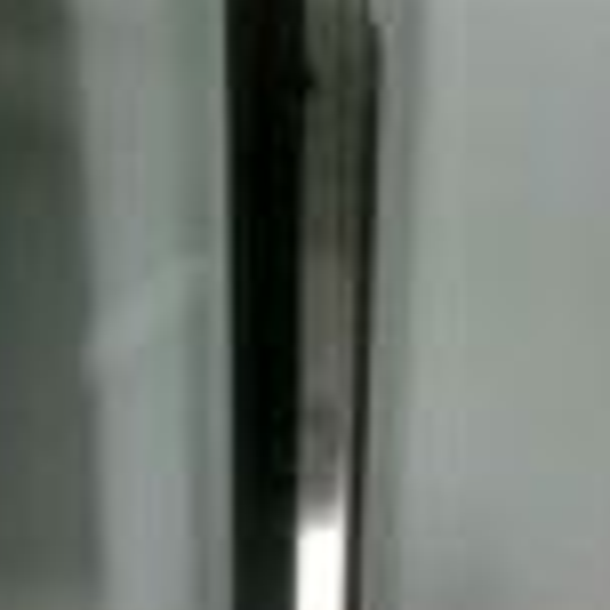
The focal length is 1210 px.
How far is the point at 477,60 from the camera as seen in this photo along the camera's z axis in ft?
1.004

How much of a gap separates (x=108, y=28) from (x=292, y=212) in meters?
0.063

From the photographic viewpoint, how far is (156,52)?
290 millimetres

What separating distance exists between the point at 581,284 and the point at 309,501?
95mm

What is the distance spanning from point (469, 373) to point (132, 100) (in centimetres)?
11.6

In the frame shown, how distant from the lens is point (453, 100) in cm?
31.0

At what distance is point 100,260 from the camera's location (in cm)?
30.9

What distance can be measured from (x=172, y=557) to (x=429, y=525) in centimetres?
7.5

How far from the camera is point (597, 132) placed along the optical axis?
310 millimetres

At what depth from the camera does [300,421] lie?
0.953 feet

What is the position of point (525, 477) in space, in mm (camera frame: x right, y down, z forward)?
(63, 50, 342)

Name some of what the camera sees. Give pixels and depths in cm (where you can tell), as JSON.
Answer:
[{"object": "grey tray", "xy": [573, 333], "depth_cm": 32.8}, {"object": "dark frame bar", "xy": [268, 333], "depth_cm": 28.4}, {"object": "door glass", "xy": [76, 333]}]

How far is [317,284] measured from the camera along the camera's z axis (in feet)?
0.911

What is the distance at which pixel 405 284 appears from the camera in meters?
0.327

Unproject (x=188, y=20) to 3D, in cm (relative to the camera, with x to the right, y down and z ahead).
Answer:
(-2.6, -6.5, 28.7)
